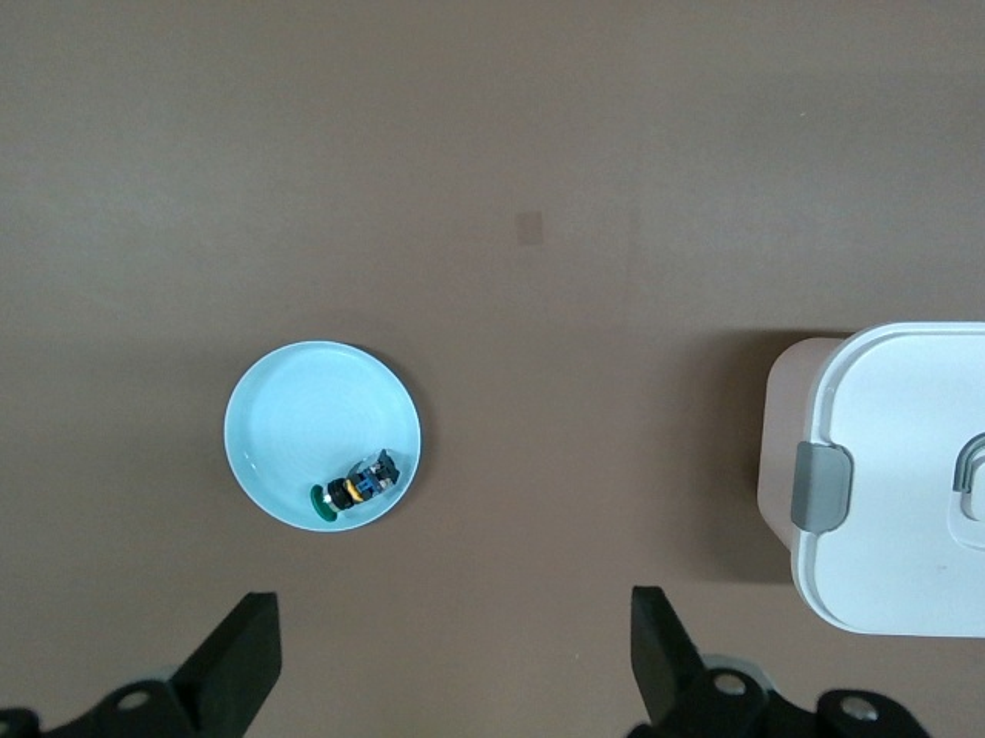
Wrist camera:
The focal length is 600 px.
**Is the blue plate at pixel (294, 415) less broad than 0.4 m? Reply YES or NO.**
YES

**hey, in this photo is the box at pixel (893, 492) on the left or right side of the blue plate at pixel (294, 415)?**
right

